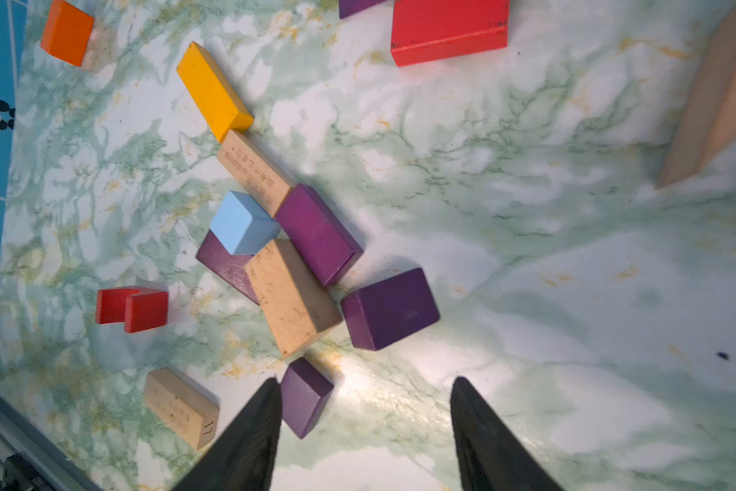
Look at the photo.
**With image x growing to the right, if the target is the red U-block at (132, 306) and the gripper is at the small purple cube at (305, 396), is the error (target x minus gripper x) positive or negative? Return JSON.**
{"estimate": "negative"}

**Which direction, right or left as seen in the image, should the red U-block at (132, 306) be nudged to get it farther from the tan bar at (292, 296)? Return JSON.**
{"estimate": "left"}

**Which way should I push the tan block at (180, 408) to get it farther from the tan bar at (292, 296): left or right, from the camera's view? Return JSON.**
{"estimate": "left"}

**If the robot shifts sideways to the camera's left, does it go toward or away from the blue cube at (242, 223)? Return JSON.**
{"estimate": "toward"}

**If you cut the photo in half but wanted to keep the tan block at (180, 408), which half would you keep, left or right? Return JSON.**
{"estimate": "left"}

**With the camera's rightward direction counted as positive, is the sideways correction the gripper needs to line up with the blue cube at (242, 223) positive or negative? Return JSON.**
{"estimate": "negative"}

